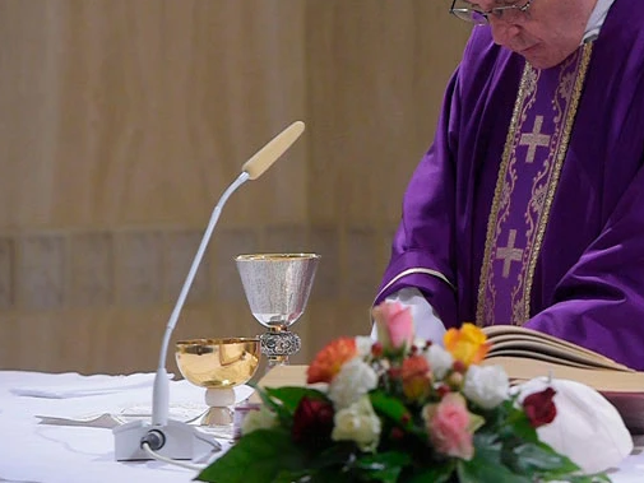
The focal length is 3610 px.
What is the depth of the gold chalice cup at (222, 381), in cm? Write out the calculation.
Edges: (220, 337), (220, 428)
Physical size ~ 14.8 cm
Apparent size = 428 - 337 = 91 px
Depth = focal length * physical size / apparent size = 3610 * 14.8 / 91 = 587.1 cm
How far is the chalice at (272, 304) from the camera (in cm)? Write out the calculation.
Edges: (270, 253), (270, 368)
Physical size ~ 19.8 cm
Apparent size = 368 - 253 = 115 px
Depth = focal length * physical size / apparent size = 3610 * 19.8 / 115 = 621.5 cm
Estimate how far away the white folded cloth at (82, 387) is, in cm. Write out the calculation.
Edges: (12, 393), (154, 380)
Physical size ~ 28.5 cm
Apparent size = sqrt((154 - 12)**2 + (393 - 380)**2) = 143 px
Depth = focal length * physical size / apparent size = 3610 * 28.5 / 143 = 719.5 cm
